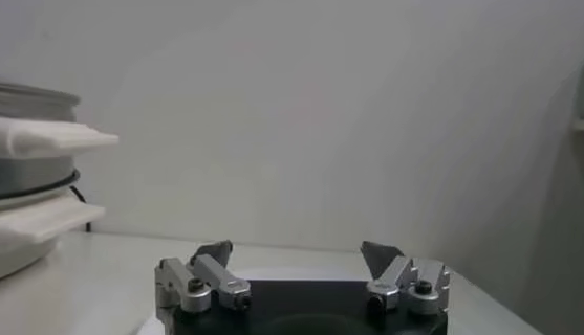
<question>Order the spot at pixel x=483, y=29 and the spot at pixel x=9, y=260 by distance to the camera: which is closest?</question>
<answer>The spot at pixel x=9, y=260.</answer>
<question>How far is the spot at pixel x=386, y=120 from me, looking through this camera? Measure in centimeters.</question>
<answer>60.4 centimeters.</answer>
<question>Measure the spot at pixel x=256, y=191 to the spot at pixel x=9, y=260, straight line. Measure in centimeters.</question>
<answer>39.4 centimeters.</answer>
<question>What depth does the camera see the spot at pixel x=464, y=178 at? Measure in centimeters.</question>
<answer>63.2 centimeters.</answer>
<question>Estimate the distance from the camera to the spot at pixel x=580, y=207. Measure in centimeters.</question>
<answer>66.1 centimeters.</answer>
